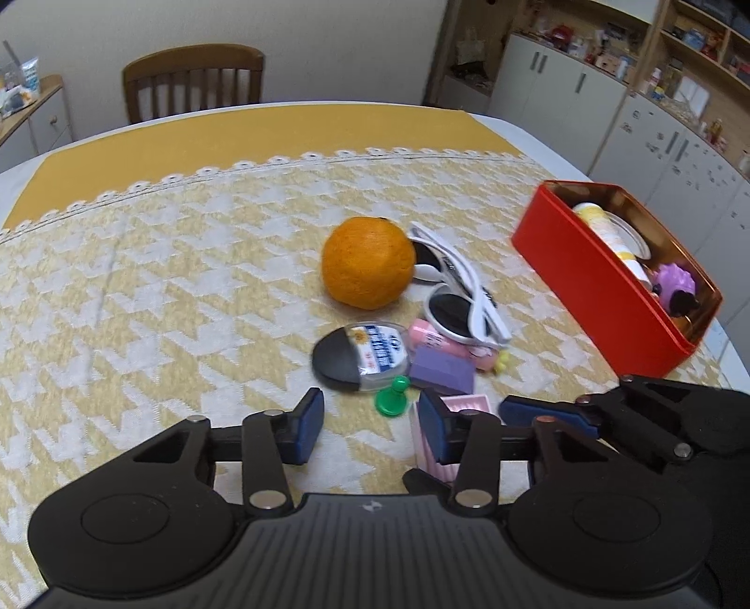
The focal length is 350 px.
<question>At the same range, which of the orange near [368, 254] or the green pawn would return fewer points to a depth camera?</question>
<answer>the green pawn</answer>
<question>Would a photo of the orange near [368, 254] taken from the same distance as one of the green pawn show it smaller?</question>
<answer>no</answer>
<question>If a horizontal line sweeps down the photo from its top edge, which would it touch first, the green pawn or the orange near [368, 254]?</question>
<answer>the orange</answer>
